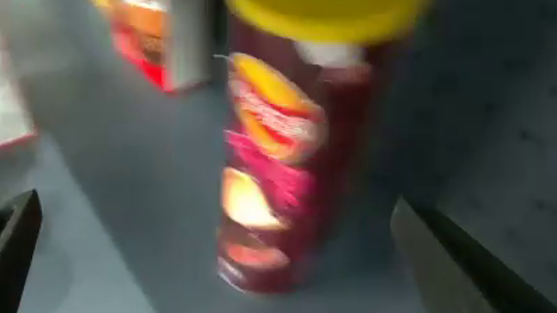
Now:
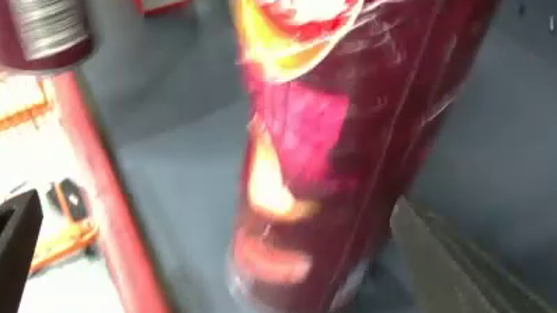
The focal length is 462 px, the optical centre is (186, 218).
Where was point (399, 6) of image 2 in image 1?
moved
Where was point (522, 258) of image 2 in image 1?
out of view
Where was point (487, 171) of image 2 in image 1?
out of view
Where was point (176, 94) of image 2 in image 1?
hidden
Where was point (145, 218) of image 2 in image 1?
out of view
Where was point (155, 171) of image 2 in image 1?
out of view
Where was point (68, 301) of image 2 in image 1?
out of view
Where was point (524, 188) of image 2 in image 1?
out of view
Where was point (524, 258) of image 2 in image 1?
out of view
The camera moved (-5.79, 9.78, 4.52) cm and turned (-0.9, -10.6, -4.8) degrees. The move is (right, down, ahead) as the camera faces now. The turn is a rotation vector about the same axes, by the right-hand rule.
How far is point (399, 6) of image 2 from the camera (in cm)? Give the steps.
Match in image 1: it moved, so can't triangulate
Depth ≈ 8.0 cm
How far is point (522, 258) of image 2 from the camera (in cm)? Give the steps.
Match in image 1: out of view, so can't triangulate
Depth ≈ 23.0 cm
